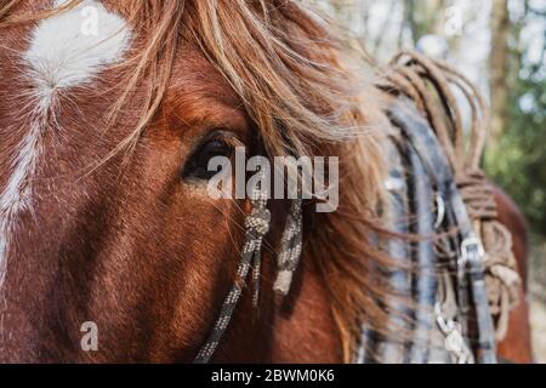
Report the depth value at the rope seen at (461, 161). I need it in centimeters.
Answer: 145.6 cm
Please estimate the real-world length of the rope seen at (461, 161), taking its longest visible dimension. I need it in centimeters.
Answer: 48.0 cm
